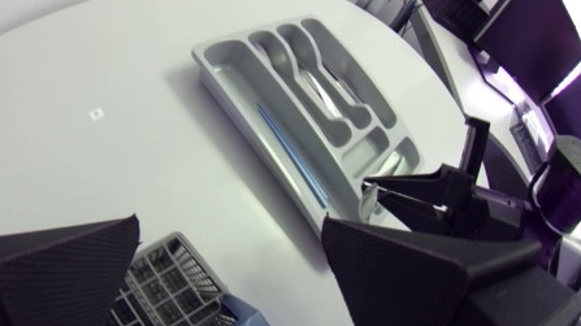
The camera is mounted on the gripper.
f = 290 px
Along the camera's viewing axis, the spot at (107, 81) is 14 in out.
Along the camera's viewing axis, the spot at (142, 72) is 15 in out.
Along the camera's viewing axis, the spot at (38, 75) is 12 in out.
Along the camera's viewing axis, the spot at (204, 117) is 16 in out.
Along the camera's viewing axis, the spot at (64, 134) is 12 in out.
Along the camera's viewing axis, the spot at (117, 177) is 12 in out.
